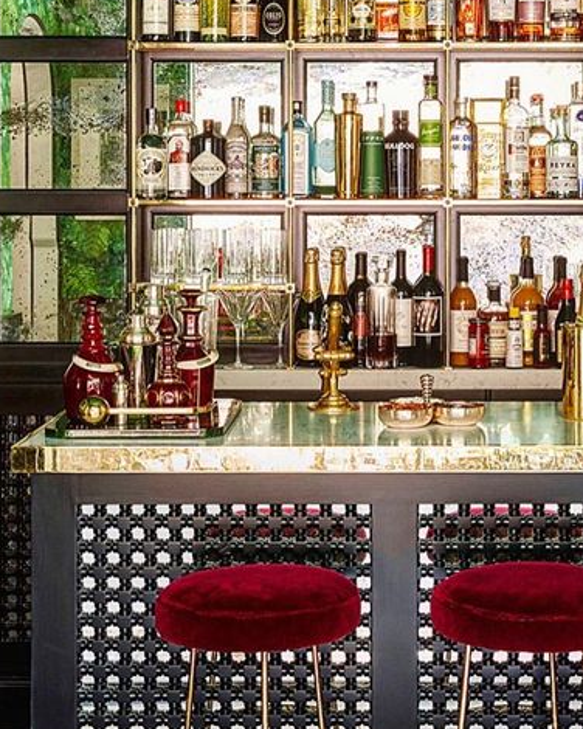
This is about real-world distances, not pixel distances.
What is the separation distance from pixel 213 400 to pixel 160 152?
1.65 metres

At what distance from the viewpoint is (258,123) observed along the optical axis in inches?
199

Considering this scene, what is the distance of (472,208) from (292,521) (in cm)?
196

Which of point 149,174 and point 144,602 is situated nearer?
point 144,602

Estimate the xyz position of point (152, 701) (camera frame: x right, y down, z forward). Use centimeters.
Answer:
(-30, 73, 322)

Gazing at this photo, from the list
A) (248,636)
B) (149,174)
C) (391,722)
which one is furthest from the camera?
(149,174)

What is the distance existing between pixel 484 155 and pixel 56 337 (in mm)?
1534

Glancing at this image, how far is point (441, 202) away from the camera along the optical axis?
476cm

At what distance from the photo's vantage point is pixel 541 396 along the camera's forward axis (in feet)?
15.4

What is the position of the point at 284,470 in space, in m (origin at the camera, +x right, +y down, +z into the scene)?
(-0.01, 0.22, 3.08)

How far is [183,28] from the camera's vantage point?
15.7 feet

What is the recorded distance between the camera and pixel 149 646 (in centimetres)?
321

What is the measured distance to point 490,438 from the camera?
3.14 m

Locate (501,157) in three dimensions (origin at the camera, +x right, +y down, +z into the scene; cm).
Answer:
(70, -69, 493)

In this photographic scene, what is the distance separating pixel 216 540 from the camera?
10.5 feet

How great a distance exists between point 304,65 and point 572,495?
7.65 ft

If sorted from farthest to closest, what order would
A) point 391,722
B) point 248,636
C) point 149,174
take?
1. point 149,174
2. point 391,722
3. point 248,636

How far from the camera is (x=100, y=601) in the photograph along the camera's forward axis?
322 centimetres

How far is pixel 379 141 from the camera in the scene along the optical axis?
4.93 meters

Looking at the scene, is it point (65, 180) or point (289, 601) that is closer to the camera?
point (289, 601)

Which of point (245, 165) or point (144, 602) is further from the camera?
point (245, 165)

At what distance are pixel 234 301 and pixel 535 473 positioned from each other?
1.88 metres

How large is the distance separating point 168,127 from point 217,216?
34cm
